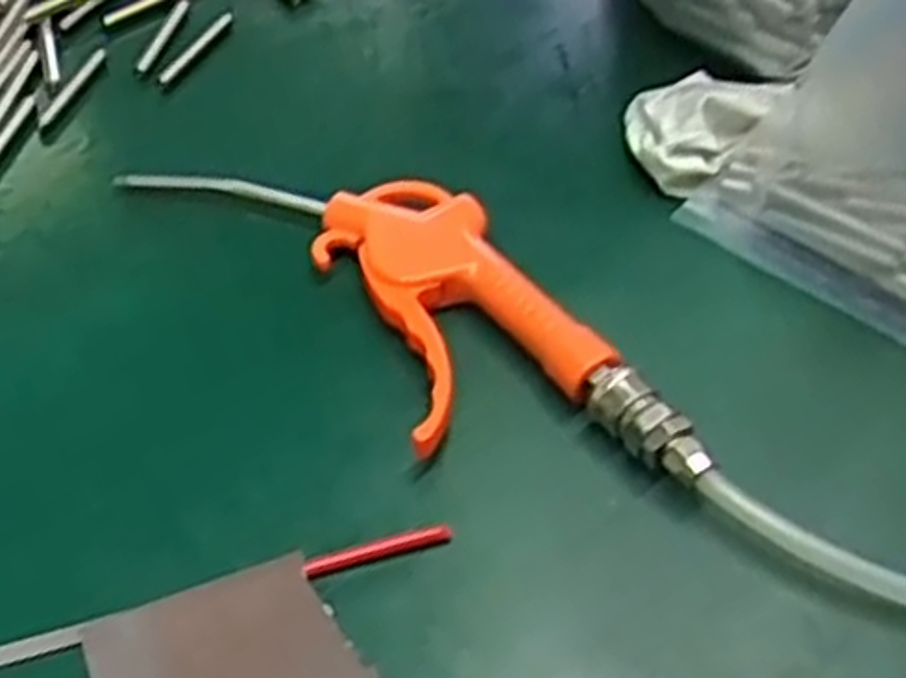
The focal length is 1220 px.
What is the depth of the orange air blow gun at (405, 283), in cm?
48.1
